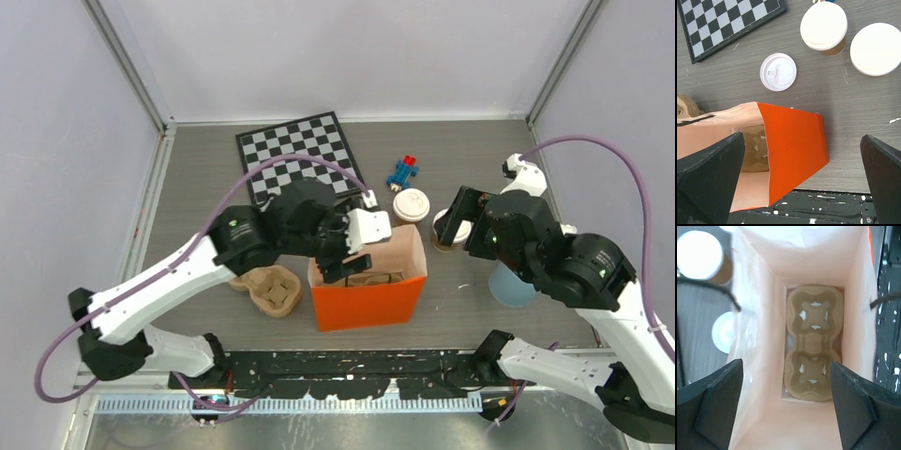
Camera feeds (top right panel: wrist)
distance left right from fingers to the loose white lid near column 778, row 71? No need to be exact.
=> 6 cm left, approximately.
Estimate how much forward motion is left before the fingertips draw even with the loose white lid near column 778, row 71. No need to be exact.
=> 32 cm more.
